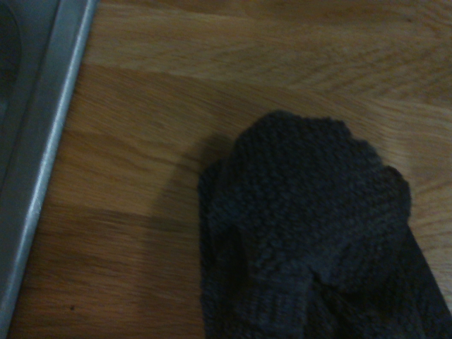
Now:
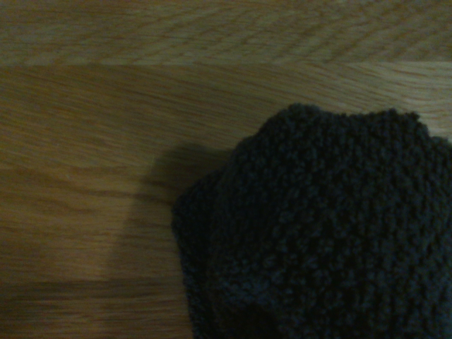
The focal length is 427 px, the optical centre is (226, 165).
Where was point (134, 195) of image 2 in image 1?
[176, 164]
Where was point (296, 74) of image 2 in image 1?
[303, 97]
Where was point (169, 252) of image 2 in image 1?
[193, 205]
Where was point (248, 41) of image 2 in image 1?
[273, 70]
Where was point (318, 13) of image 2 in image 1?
[327, 56]
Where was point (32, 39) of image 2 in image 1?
[126, 51]
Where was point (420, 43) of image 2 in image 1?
[401, 87]
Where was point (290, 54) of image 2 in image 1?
[302, 82]
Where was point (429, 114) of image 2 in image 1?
[400, 140]
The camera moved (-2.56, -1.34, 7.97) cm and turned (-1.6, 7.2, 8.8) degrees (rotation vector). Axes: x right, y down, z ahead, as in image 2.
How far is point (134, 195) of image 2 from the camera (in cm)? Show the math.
In image 1: (176, 164)
Lens distortion: small
Corrected for the turn = (176, 164) rotated by (1.6, -7.2, -8.8) degrees = (120, 164)
Disparity in y = 164 - 195 = -31 px
Pixels from centre = 164 - 165 = -1 px
Depth = (focal length * move down - pixels from centre * move ahead) / disparity = (427 * (-1.34) - (-1) * 7.97) / (-31) = (-572.18 - (-7.97)) / (-31) = -564.21 / (-31) = 18.2 cm
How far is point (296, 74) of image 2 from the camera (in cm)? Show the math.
In image 1: (303, 97)
Lens distortion: small
Corrected for the turn = (303, 97) rotated by (1.6, -7.2, -8.8) degrees = (237, 79)
Disparity in x = 237 - 296 = -59 px
Pixels from centre = 237 - 226 = 11 px
Depth = (focal length * move right - pixels from centre * move ahead) / disparity = (427 * (-2.56) - 11 * 7.97) / (-59) = (-1093.12 - 87.67) / (-59) = -1180.79 / (-59) = 20.0 cm
